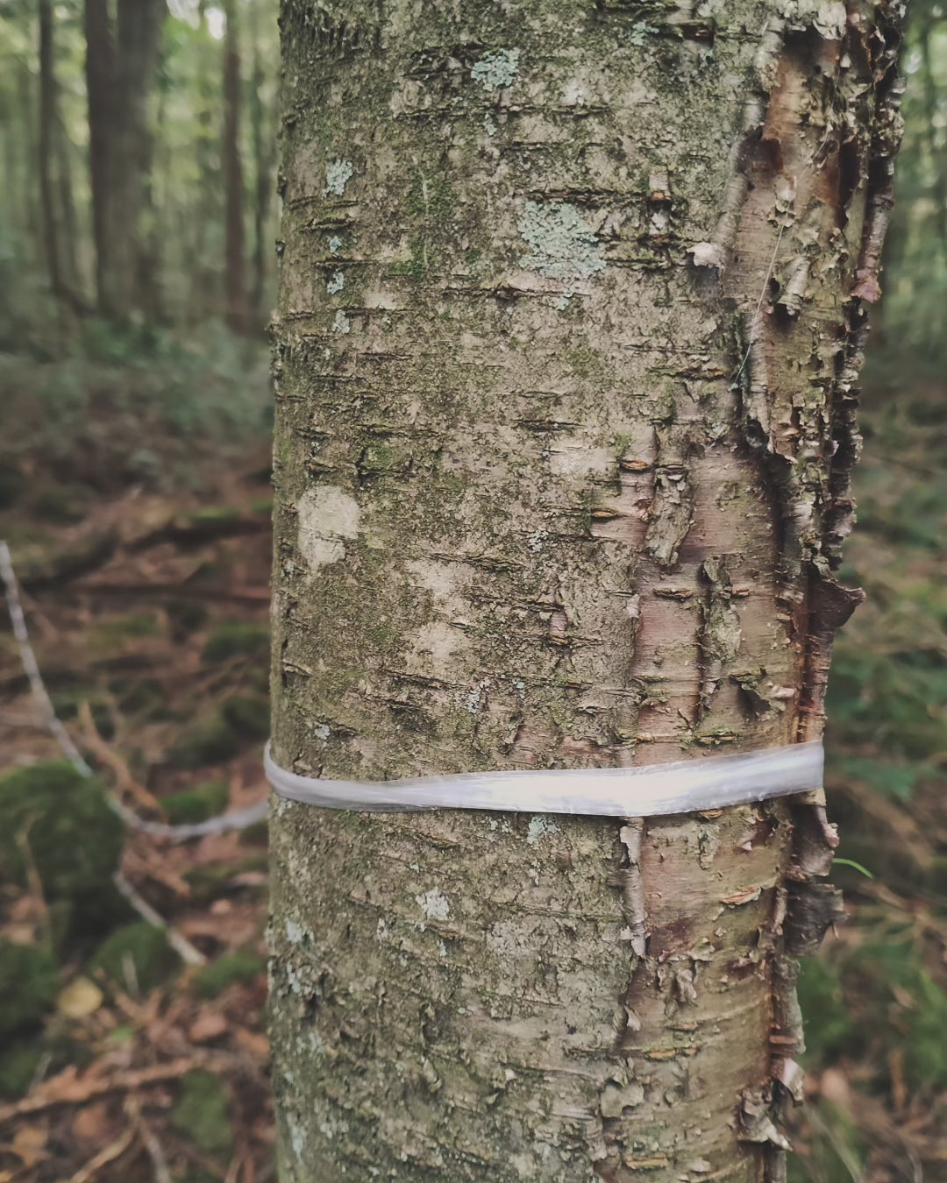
point-to-point distance the pale green lichen patch at pixel [560, 245]–the white string at pixel [575, 788]:
0.196m
straight-line distance the point at [575, 494] to the point at [480, 324]:
0.070m
measured depth of the pale green lichen patch at pixel [560, 245]:
0.401m
the white string at pixel [575, 788] range from camera:
0.413m
camera-to-point at [491, 372] distance:
0.406m
lens-to-point at [480, 324] distance:
0.406m
the point at [491, 488] distance from lens:
0.410m
